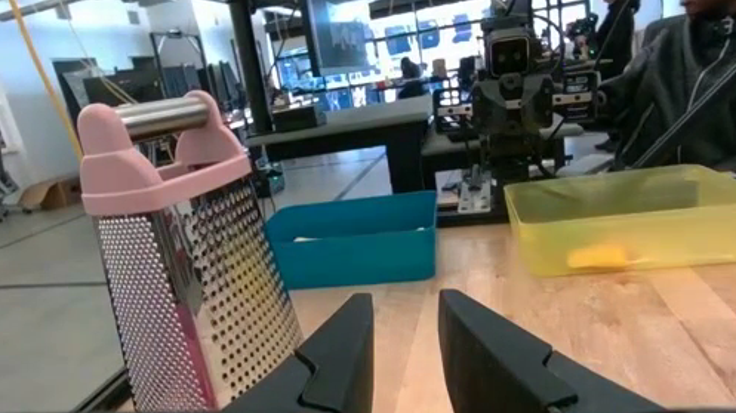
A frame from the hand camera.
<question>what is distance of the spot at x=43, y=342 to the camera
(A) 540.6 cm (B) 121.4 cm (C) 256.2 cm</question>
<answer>C</answer>
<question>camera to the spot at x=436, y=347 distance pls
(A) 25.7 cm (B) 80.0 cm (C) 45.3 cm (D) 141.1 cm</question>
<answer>C</answer>
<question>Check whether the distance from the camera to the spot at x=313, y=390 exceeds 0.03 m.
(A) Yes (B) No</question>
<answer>A</answer>
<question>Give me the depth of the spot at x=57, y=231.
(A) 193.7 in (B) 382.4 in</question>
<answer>A</answer>
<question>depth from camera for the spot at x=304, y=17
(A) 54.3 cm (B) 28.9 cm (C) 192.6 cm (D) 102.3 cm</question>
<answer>D</answer>
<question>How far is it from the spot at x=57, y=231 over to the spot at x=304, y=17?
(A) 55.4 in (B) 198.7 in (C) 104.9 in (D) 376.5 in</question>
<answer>B</answer>
